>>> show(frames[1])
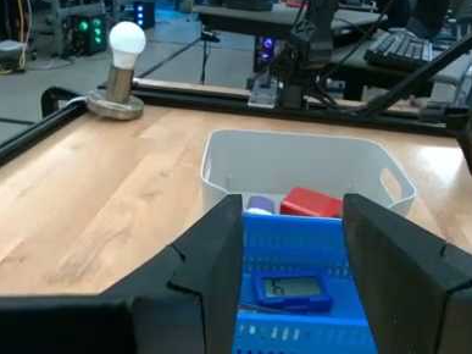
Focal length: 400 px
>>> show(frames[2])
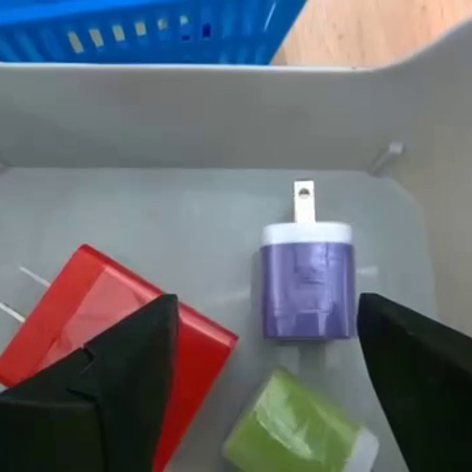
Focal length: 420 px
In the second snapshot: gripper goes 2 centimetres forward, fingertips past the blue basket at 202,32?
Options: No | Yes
No
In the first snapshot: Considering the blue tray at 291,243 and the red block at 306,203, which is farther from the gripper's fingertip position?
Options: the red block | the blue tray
the red block
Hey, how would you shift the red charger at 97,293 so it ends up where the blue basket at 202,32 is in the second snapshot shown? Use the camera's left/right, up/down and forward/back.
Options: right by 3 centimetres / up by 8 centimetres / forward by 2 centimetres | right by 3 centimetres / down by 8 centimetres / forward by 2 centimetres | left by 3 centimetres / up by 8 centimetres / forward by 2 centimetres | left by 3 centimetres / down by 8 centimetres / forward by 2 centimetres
right by 3 centimetres / up by 8 centimetres / forward by 2 centimetres
